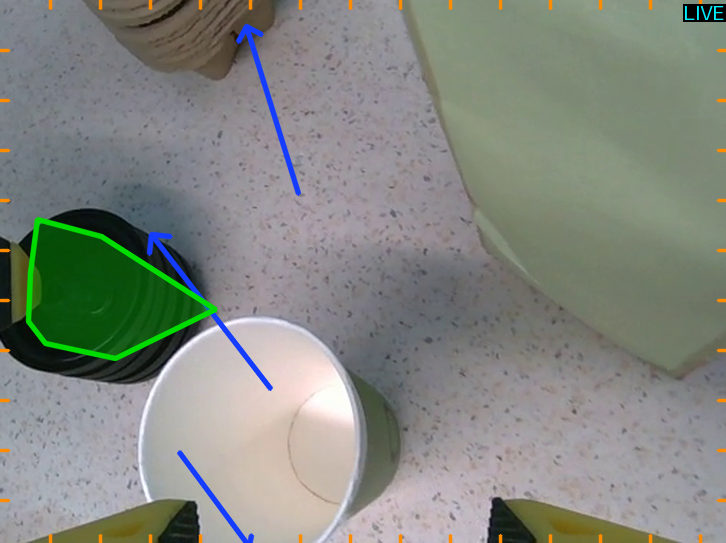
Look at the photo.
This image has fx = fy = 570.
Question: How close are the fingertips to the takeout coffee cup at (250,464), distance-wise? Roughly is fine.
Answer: 0.18 m.

